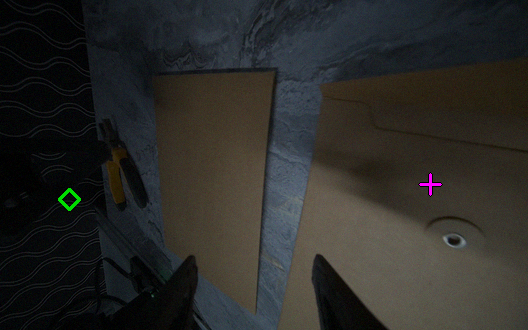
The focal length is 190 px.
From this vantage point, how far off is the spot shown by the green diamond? 43.6 cm
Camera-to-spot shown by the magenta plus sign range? 10.3 cm
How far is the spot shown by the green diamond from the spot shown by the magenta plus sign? 63.6 cm
